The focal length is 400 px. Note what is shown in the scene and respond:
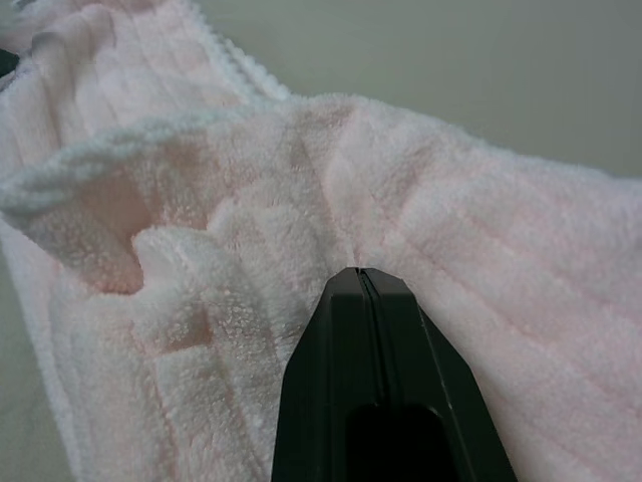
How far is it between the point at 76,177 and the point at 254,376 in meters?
0.05

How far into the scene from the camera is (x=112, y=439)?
65 millimetres

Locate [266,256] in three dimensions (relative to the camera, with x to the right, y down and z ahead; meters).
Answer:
(-0.011, 0.004, 0.089)

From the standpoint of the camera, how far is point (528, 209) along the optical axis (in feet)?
0.28

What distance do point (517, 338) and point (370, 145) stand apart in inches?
2.29

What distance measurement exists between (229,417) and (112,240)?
4.0 centimetres

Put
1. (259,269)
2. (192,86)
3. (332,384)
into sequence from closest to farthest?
(332,384), (259,269), (192,86)

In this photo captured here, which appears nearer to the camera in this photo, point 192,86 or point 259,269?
point 259,269

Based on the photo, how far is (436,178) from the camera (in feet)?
0.33

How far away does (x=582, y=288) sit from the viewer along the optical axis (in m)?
0.08

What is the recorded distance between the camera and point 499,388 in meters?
0.08

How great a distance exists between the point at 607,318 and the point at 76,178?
0.338 feet

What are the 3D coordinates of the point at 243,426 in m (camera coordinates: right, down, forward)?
(-0.013, 0.033, 0.070)

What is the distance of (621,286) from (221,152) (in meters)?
0.09

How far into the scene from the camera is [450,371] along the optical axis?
0.06 meters

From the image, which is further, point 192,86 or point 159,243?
point 192,86

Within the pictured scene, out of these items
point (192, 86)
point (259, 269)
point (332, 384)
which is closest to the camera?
point (332, 384)

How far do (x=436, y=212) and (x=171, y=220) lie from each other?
0.06 metres

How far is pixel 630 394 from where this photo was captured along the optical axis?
0.07 m

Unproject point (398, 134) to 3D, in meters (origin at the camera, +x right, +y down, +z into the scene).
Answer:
(0.022, -0.028, 0.104)

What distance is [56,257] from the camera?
73mm

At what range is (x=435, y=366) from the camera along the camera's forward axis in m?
0.06
